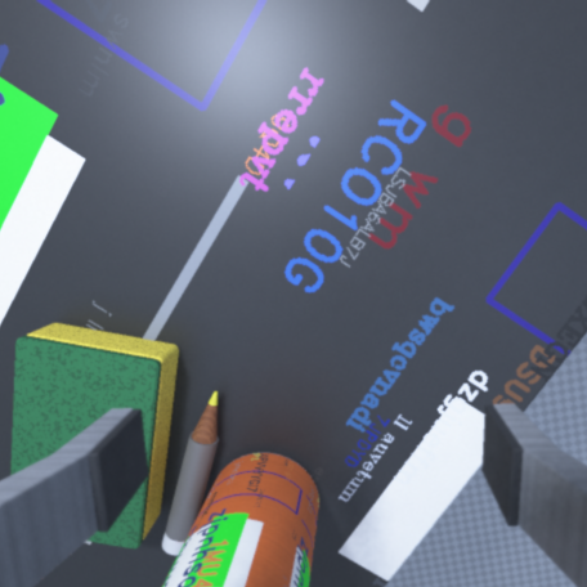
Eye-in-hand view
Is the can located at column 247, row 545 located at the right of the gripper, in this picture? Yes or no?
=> no
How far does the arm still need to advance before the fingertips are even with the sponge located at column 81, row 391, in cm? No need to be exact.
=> 13 centimeters
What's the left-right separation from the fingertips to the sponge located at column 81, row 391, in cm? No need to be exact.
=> 13 centimeters left
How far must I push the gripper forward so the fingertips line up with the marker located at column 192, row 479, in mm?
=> 147 millimeters
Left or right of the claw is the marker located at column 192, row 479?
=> left
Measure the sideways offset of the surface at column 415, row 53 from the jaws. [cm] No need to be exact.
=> 4 centimeters right
